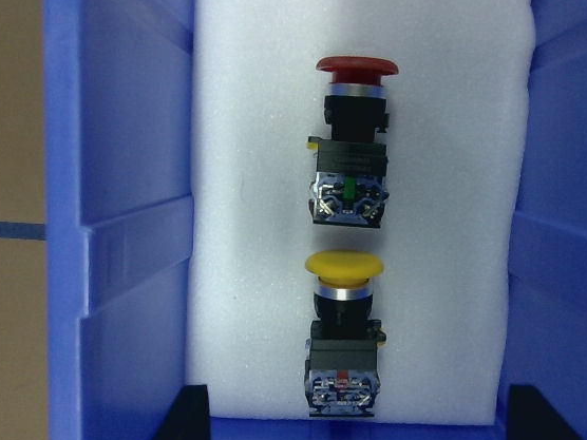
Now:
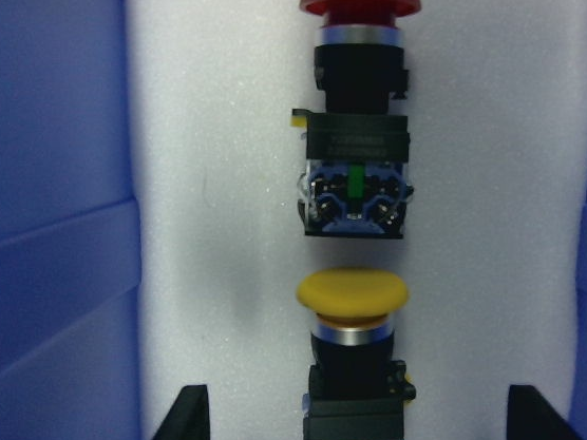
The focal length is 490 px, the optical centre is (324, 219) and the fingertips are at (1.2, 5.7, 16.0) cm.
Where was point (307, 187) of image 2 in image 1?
[316, 190]
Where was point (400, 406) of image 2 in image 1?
[375, 346]
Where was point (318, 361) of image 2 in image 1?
[318, 313]
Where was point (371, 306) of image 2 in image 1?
[356, 272]
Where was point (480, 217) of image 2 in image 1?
[439, 218]
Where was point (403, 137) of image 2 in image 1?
[383, 159]
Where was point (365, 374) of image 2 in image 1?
[350, 322]
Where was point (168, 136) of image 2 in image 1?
[218, 151]
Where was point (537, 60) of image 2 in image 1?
[482, 108]
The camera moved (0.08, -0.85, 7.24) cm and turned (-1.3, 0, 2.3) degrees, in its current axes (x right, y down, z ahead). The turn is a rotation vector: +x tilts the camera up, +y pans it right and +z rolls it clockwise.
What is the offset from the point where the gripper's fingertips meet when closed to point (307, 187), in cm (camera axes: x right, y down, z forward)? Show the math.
Same point in image 1: (316, 190)
Lens distortion: small
Without the rotation = (316, 190) rotated by (1.3, 0, -2.3) degrees = (315, 179)
Parallax in x = 315 - 307 = 8 px, too small to triangulate
Depth by eye ~ 15.6 cm
Right of the camera = (x - centre x) * depth / focal length = (307 - 324) * 15.6 / 490 = -0.5 cm
Down from the camera = (y - centre y) * depth / focal length = (187 - 219) * 15.6 / 490 = -1.0 cm
Offset = (right, down, depth) - fingertips = (-0.5, -1.0, 15.6) - (1.2, 5.7, 16.0) = (-1.7, -6.7, -0.4) cm
Between the fingers? no
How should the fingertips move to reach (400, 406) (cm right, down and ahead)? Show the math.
Same point in image 1: (375, 346)
Lens distortion: small
Without the rotation = (375, 346) rotated by (1.3, 0, -2.3) degrees = (380, 332)
Parallax in y = 332 - 406 = -74 px
Pixels from centre = 332 - 219 = 113 px
Depth = (focal length * move down - pixels from centre * move ahead) / parallax = (490 * (-0.85) - 113 * 7.24) / (-74) = (-416.5 - 818.12) / (-74) = -1234.62 / (-74) = 16.7 cm
Right of the camera = (x - centre x) * depth / focal length = (400 - 324) * 16.7 / 490 = 2.6 cm
Down from the camera = (y - centre y) * depth / focal length = (406 - 219) * 16.7 / 490 = 6.4 cm
Offset = (right, down, depth) - fingertips = (2.6, 6.4, 16.7) - (1.2, 5.7, 16.0) = (1.4, 0.7, 0.7) cm
Between the fingers? maybe
